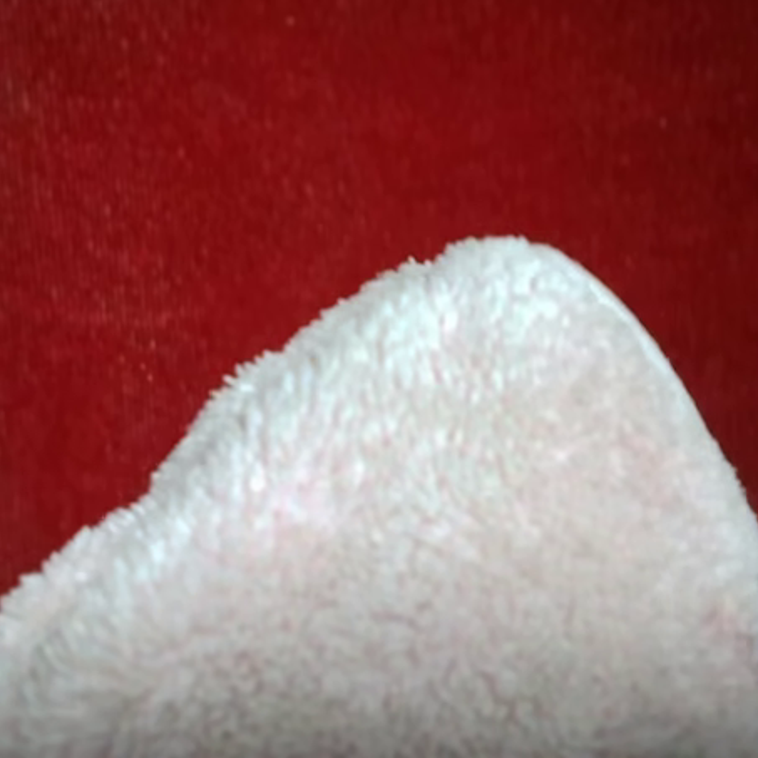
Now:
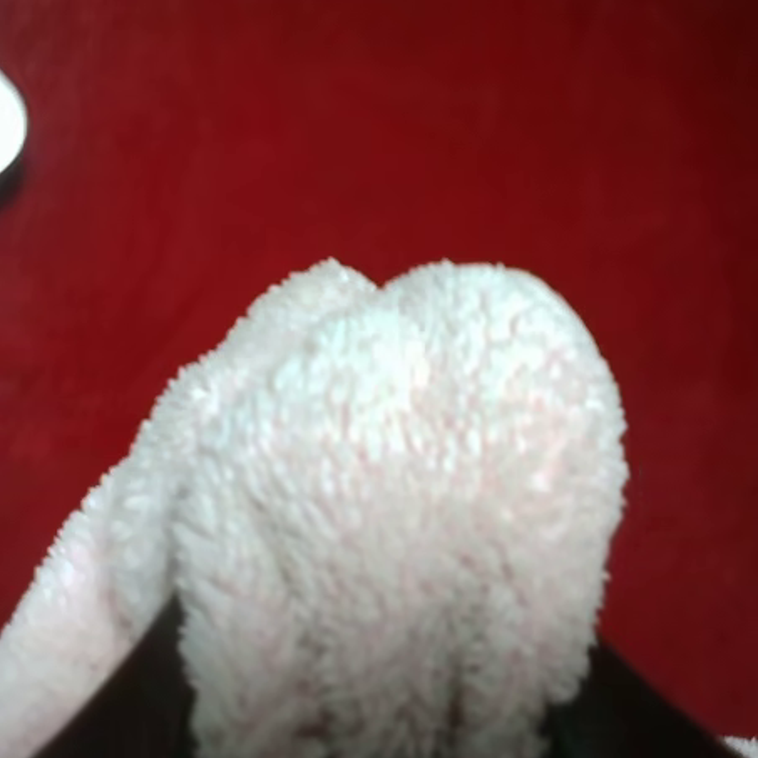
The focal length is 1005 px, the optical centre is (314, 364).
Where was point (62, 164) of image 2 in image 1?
out of view
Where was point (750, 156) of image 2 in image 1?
out of view
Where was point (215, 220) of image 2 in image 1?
out of view
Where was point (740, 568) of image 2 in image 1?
out of view
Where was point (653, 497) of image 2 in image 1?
out of view
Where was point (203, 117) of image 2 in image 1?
out of view
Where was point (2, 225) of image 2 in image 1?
out of view
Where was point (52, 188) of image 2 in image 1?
out of view
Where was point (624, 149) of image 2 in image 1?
out of view
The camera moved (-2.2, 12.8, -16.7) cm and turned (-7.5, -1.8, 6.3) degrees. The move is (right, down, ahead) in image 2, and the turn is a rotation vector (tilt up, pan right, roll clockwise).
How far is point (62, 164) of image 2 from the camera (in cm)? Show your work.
Match in image 1: out of view, so can't triangulate
Estimated depth ≈ 30.5 cm
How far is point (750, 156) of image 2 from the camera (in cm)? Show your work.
Match in image 1: out of view, so can't triangulate
Estimated depth ≈ 35.3 cm
